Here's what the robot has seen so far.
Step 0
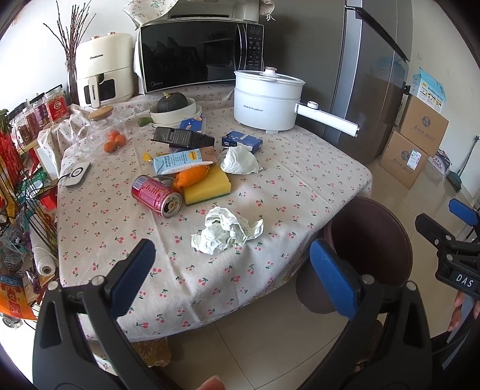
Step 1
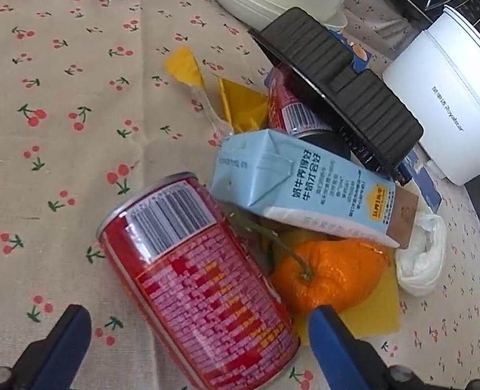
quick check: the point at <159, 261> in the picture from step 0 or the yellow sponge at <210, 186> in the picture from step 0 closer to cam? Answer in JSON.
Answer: {"estimate": "point at <159, 261> in the picture from step 0"}
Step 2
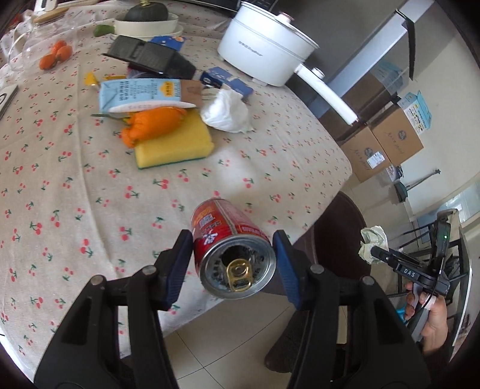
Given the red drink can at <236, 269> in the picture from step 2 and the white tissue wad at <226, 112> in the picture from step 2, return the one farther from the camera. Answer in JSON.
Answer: {"estimate": "white tissue wad"}
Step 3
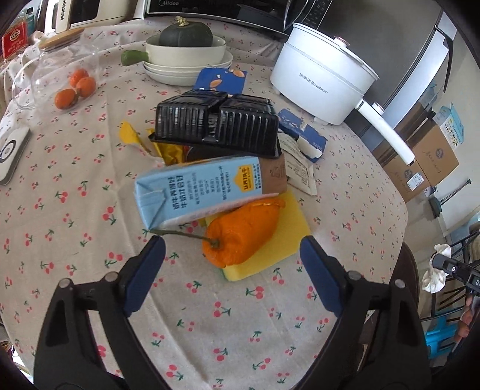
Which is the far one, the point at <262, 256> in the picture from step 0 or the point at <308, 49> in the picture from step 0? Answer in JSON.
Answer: {"estimate": "point at <308, 49> in the picture from step 0"}
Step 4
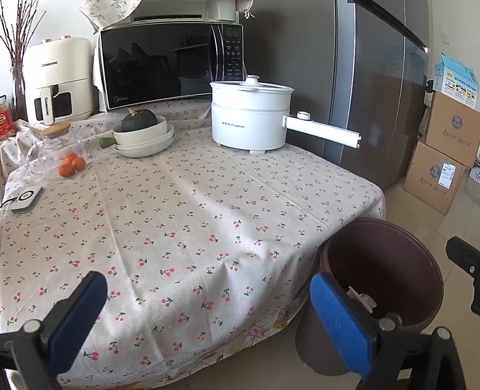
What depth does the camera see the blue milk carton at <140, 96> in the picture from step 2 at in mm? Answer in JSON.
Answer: {"estimate_mm": 158}
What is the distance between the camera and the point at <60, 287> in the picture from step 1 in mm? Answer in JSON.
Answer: {"estimate_mm": 119}
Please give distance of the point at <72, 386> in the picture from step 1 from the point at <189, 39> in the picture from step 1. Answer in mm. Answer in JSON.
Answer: {"estimate_mm": 263}
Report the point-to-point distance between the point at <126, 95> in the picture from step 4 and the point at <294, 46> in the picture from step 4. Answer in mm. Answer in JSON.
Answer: {"estimate_mm": 584}
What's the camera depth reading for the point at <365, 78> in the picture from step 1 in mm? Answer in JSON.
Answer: {"estimate_mm": 151}
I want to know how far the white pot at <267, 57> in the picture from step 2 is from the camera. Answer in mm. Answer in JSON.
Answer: {"estimate_mm": 334}
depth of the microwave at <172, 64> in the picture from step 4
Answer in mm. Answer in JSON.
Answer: {"estimate_mm": 625}
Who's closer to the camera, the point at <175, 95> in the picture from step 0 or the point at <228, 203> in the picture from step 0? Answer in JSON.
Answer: {"estimate": "point at <228, 203> in the picture from step 0"}
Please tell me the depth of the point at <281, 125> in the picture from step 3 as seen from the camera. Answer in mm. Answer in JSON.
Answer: {"estimate_mm": 248}
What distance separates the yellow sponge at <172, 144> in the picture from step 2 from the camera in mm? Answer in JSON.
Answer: {"estimate_mm": 183}
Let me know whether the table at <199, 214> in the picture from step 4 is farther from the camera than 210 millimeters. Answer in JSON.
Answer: {"estimate": true}
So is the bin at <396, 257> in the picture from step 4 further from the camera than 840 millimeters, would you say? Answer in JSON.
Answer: {"estimate": false}
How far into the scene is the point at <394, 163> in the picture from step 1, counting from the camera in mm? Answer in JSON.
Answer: {"estimate_mm": 151}
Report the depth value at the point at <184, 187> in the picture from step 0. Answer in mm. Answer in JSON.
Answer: {"estimate_mm": 314}
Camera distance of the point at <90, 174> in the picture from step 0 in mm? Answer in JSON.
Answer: {"estimate_mm": 379}
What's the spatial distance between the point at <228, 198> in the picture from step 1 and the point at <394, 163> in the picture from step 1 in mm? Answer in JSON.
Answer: {"estimate_mm": 88}
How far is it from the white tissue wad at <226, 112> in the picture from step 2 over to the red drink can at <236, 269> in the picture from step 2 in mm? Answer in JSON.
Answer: {"estimate_mm": 177}
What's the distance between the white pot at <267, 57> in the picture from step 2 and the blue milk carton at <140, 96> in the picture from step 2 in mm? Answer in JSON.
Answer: {"estimate_mm": 318}
